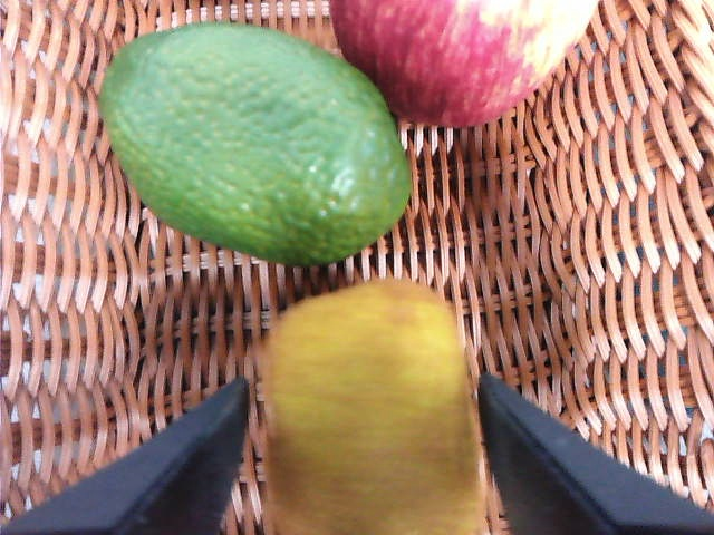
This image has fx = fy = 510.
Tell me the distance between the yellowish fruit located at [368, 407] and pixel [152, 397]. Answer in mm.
79 millimetres.

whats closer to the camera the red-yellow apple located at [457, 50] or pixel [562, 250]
The red-yellow apple located at [457, 50].

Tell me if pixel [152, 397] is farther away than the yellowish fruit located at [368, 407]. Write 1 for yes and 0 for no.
1

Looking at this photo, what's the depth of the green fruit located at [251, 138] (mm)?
116 millimetres.

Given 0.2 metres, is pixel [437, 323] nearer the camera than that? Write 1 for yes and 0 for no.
1

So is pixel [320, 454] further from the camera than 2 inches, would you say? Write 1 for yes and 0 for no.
1

